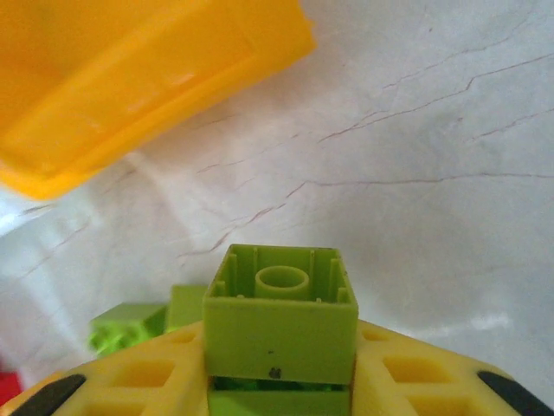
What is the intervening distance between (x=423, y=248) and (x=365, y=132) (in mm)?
45

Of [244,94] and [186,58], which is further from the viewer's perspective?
[244,94]

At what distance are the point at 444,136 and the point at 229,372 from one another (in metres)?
0.094

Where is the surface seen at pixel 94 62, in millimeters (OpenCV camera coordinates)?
(-50, -41, 95)

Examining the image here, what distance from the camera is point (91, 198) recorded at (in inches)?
6.58

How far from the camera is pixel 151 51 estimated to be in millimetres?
90

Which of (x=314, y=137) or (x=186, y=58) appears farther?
(x=314, y=137)

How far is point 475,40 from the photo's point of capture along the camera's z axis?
10.1 cm

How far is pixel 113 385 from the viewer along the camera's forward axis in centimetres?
6.2

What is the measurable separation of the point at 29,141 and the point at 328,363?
11.3 centimetres

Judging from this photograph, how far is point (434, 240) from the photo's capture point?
0.115m

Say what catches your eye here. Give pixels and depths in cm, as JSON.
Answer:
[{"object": "lime green lego", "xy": [279, 323], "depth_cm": 6.7}]

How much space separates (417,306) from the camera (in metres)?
0.120

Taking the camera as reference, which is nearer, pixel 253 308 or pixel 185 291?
pixel 253 308

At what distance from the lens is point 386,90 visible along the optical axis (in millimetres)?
112

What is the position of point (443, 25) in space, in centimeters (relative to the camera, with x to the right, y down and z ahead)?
(5.3, -5.6, 10.4)

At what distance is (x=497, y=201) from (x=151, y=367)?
0.356ft

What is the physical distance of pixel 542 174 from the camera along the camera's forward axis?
3.98 inches
